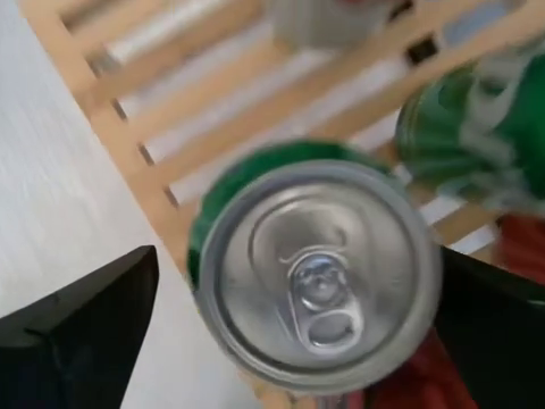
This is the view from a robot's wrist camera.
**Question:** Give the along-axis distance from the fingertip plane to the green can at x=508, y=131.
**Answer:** Estimated 1.7 centimeters.

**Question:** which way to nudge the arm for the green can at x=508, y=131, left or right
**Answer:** Easy: right.

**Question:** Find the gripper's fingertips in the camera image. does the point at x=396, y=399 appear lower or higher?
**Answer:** In the camera image, the point at x=396, y=399 appears lower than the gripper's fingertips.

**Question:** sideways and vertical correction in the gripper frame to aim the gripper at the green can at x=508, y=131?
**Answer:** Move the gripper 6.7 centimeters to the right and 3.7 centimeters up.

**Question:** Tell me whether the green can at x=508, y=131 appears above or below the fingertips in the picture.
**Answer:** The green can at x=508, y=131 appears above the fingertips in the picture.

